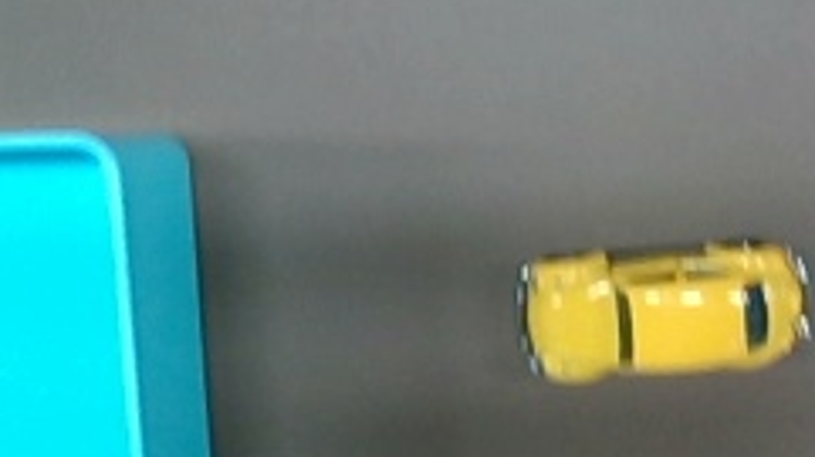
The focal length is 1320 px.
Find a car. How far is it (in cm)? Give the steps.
Location: (705, 306)
Endpoints: (518, 322), (805, 299)
Apparent span = √((805 − 518)² + (322 − 299)²) = 288 px
Physical span ≈ 11.0 cm
Distance from the camera = focal length × physical span / apparent span = 1320 × 11.0 / 288 = 50.4 cm
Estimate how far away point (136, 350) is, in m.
0.429
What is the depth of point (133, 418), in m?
0.428
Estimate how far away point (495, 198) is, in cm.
52.1
